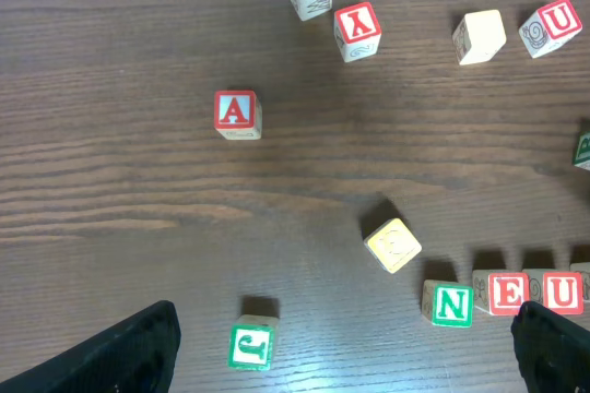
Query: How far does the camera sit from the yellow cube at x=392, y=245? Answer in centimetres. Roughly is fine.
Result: 26 cm
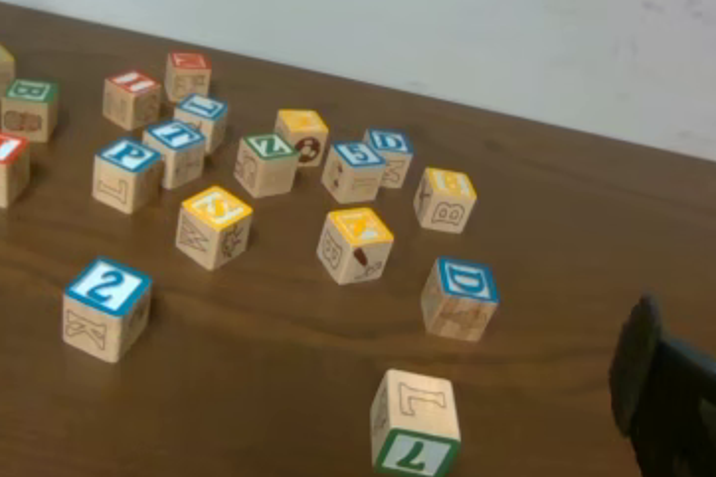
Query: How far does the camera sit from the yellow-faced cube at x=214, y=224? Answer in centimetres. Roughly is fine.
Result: 34 cm
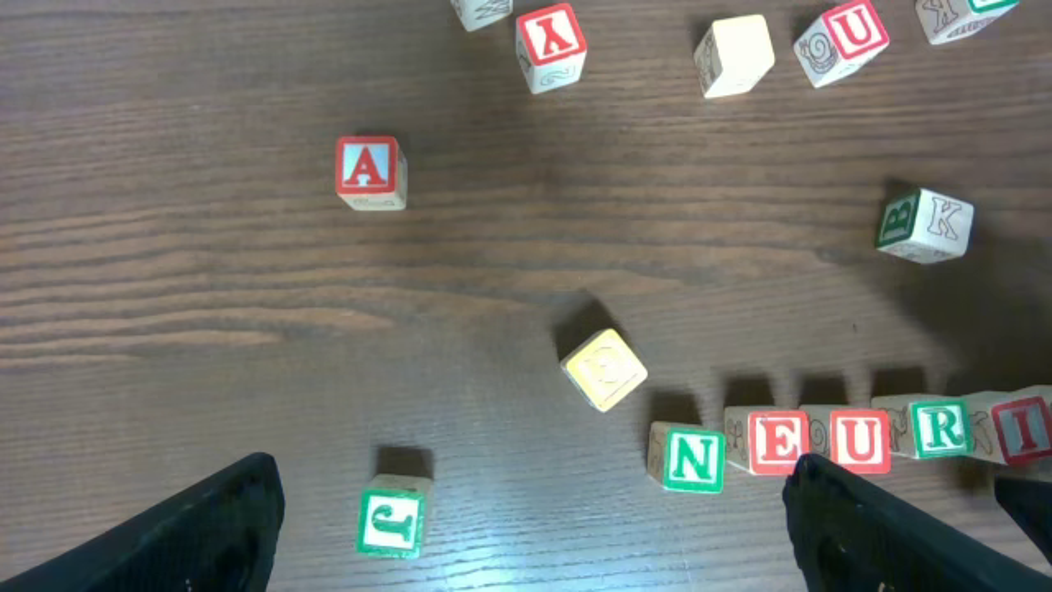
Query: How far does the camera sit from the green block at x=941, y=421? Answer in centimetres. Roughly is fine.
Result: 26 cm
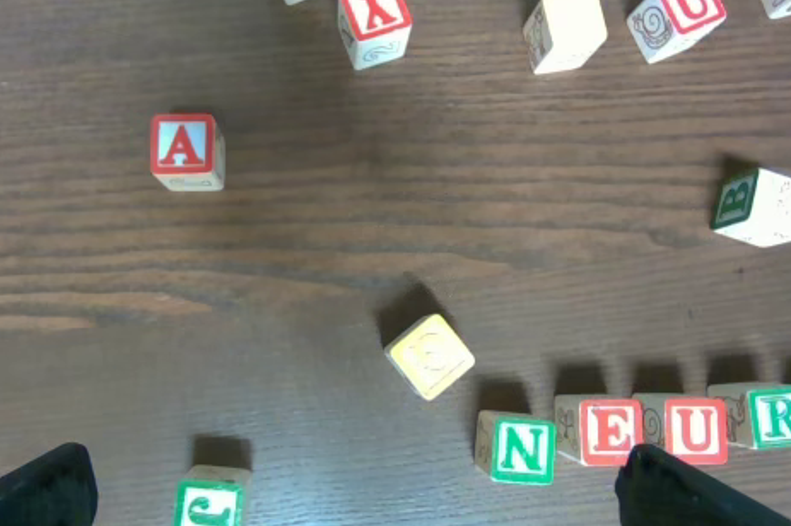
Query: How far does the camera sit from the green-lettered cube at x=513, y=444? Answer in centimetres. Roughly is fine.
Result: 26 cm
